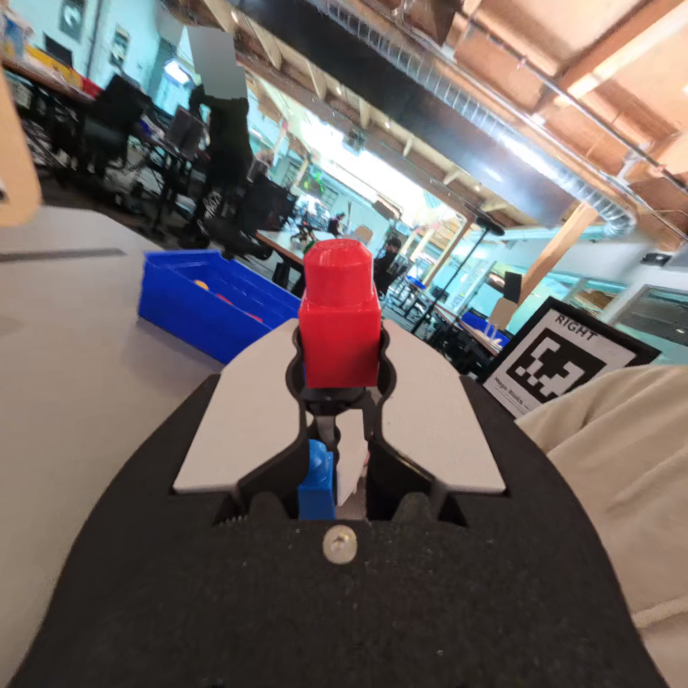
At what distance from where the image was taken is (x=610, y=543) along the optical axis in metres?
0.282

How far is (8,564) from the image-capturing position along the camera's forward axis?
182mm

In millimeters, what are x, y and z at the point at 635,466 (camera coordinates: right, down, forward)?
(314, 131, 310)

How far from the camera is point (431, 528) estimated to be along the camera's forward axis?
0.051 meters

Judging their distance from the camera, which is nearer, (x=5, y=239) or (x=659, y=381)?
(x=659, y=381)

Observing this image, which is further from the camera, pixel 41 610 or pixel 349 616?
pixel 41 610

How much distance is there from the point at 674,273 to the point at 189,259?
5318 millimetres

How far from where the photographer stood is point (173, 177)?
298.0 centimetres

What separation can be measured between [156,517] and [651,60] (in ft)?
13.886

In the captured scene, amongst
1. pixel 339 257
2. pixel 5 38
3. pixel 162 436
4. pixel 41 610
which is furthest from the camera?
pixel 5 38

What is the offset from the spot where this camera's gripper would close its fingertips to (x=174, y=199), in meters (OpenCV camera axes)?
(-1.914, -1.623, 3.115)

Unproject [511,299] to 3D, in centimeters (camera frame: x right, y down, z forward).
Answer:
(136.9, -36.7, 235.4)

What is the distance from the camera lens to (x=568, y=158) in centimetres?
312.5

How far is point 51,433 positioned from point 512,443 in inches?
14.04

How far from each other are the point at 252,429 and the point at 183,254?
1.709 ft

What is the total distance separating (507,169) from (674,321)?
2.731m

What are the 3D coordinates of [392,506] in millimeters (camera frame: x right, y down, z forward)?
(55, 183, 325)

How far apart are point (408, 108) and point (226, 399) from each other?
4610 millimetres

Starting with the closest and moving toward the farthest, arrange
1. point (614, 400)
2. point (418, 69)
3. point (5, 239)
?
point (614, 400), point (5, 239), point (418, 69)

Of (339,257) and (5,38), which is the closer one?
(339,257)

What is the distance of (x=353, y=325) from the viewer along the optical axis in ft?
0.365

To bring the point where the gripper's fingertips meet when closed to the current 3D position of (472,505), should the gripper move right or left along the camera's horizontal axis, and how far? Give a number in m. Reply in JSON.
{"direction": "right", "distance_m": 0.027}

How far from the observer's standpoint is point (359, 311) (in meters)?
0.109

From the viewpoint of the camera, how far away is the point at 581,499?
324 millimetres

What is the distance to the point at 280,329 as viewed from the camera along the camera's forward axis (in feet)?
0.382

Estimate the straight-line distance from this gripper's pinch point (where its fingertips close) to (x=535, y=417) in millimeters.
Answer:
447

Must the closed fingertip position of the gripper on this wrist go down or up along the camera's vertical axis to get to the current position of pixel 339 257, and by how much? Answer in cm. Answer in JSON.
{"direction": "up", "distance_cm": 2.1}
